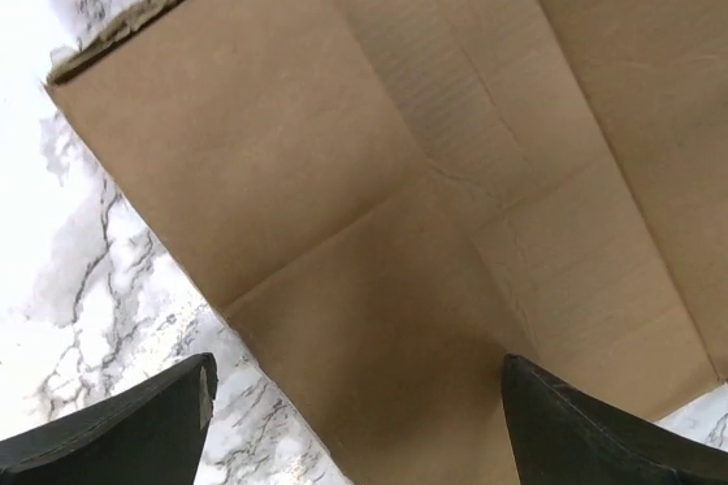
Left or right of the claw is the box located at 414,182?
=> right
